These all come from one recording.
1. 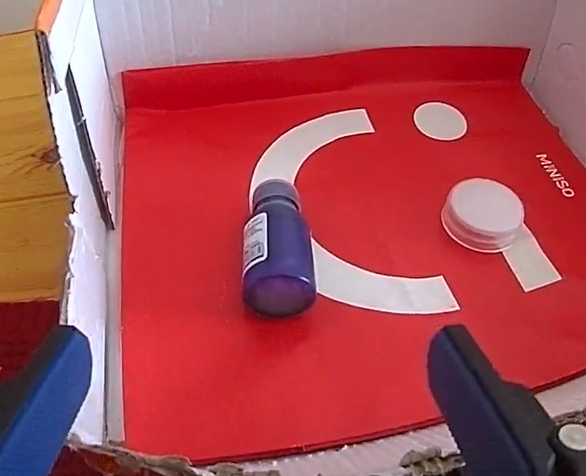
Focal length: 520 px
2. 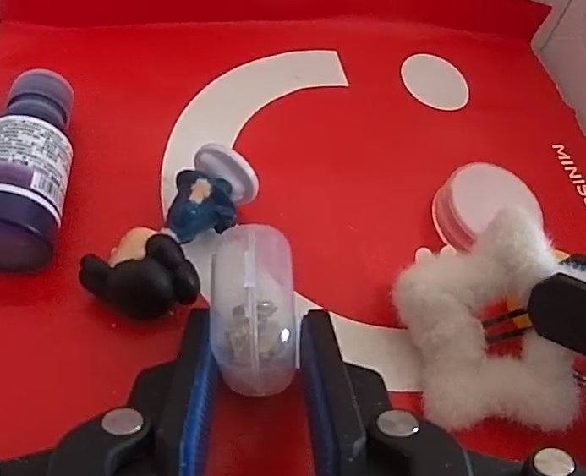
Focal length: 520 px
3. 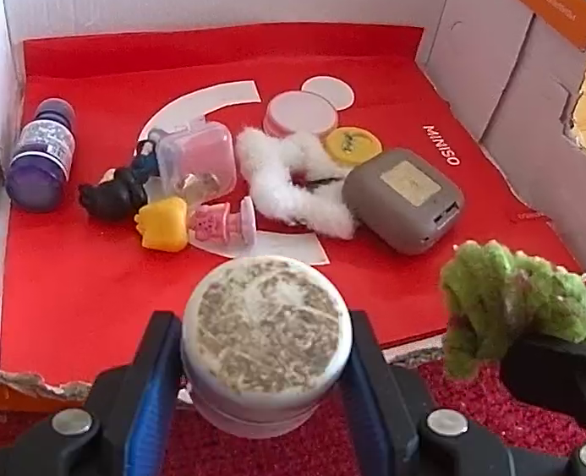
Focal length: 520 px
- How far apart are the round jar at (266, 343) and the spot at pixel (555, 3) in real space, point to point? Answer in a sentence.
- A straight line from the round jar at (266, 343) to the spot at pixel (555, 3) would be 9.0 inches long.
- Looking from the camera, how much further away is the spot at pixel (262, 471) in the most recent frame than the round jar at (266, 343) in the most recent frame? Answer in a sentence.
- Behind the round jar at (266, 343) in the most recent frame, at a greater camera distance, sits the spot at pixel (262, 471) in the most recent frame, by 2.5 inches.
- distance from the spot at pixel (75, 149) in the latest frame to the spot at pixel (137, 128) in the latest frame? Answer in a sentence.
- In the real scene, the spot at pixel (75, 149) in the latest frame and the spot at pixel (137, 128) in the latest frame are separated by 1.4 inches, point to point.
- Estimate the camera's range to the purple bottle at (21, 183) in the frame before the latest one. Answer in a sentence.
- Measured from the camera, the purple bottle at (21, 183) in the frame before the latest one is 4.4 inches away.
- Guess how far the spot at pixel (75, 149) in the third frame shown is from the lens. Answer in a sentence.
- Measured from the camera, the spot at pixel (75, 149) in the third frame shown is 9.3 inches away.
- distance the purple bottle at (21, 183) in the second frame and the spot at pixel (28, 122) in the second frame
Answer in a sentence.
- From the purple bottle at (21, 183) in the second frame to the spot at pixel (28, 122) in the second frame it is 0.8 inches.
